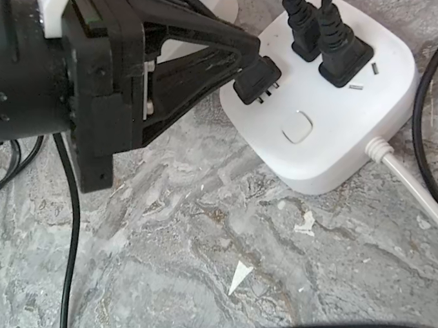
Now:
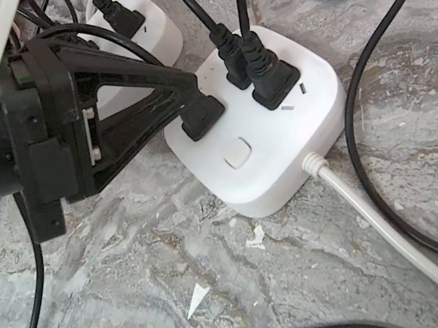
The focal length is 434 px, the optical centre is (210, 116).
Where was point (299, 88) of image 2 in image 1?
[371, 68]
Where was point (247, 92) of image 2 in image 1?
[313, 65]
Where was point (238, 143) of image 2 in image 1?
[299, 117]
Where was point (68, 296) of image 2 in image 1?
[107, 255]
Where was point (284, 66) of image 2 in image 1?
[358, 42]
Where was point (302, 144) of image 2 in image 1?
[368, 127]
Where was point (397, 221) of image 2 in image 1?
out of view
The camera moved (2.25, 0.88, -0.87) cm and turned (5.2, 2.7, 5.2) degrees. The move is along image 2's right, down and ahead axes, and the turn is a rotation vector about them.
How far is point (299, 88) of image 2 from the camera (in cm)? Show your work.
In image 1: (371, 68)
Lens distortion: small
Corrected for the turn = (371, 68) rotated by (-5.2, -2.7, -5.2) degrees = (344, 95)
Disparity in x = 344 - 299 = 45 px
Pixels from centre = 344 - 210 = 134 px
Depth = (focal length · move right - pixels from centre · move ahead) / disparity = (434 · 2.25 - 134 · (-0.87)) / 45 = (976.5 - (-116.58)) / 45 = 1093.08 / 45 = 24.3 cm
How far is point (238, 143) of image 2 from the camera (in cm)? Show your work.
In image 1: (299, 117)
Lens distortion: small
Corrected for the turn = (299, 117) rotated by (-5.2, -2.7, -5.2) degrees = (280, 149)
Disparity in x = 280 - 238 = 42 px
Pixels from centre = 280 - 210 = 70 px
Depth = (focal length · move right - pixels from centre · move ahead) / disparity = (434 · 2.25 - 70 · (-0.87)) / 42 = (976.5 - (-60.9)) / 42 = 1037.4 / 42 = 24.7 cm
